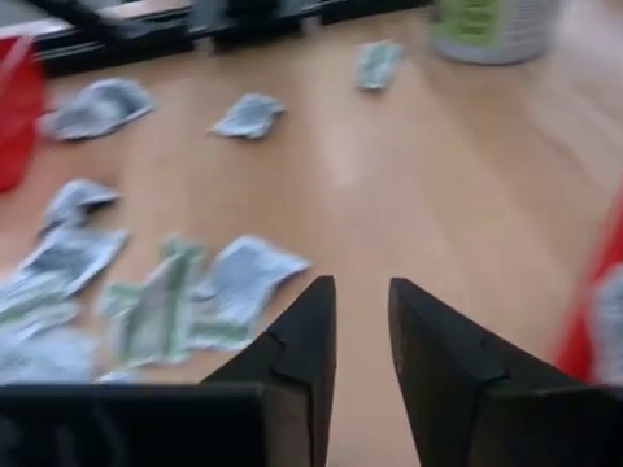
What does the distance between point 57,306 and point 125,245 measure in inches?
2.03

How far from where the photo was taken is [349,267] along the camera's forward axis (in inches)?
9.06

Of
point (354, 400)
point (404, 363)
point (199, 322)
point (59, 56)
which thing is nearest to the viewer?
point (404, 363)

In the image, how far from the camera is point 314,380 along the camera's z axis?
6.1 centimetres

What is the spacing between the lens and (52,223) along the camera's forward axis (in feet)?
0.888

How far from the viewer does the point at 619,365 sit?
5.61 inches

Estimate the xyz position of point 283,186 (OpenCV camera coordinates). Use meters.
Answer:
(-0.019, -0.031, 0.281)

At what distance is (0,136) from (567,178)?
1.251ft

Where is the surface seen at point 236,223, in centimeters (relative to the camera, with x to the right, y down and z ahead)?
(-4.6, -0.6, 26.1)

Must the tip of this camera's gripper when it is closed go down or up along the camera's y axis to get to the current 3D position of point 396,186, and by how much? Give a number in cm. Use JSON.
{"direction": "up", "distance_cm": 4.9}

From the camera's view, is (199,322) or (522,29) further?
(522,29)

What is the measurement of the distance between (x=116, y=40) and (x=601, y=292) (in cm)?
45.6

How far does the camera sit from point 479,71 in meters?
0.354

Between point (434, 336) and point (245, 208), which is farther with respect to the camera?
point (245, 208)

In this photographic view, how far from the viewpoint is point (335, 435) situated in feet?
0.572

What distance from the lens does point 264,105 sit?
343mm

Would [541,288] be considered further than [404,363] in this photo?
Yes

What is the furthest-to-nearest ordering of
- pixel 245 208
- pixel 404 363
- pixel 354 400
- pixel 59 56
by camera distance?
pixel 59 56
pixel 245 208
pixel 354 400
pixel 404 363

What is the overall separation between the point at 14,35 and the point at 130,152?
166mm

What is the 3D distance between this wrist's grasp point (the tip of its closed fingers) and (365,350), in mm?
98

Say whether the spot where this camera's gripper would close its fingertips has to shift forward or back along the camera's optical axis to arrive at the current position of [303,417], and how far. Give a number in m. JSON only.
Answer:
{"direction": "back", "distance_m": 0.052}

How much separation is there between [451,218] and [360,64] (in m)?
0.202

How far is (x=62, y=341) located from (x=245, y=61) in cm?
31.0

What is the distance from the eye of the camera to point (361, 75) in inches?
14.39

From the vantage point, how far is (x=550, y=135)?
0.288 meters

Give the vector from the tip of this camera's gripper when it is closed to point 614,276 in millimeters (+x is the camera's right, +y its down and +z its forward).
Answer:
(94, -4, 36)

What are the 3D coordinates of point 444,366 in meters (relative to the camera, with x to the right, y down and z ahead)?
(0.022, 0.022, 0.071)
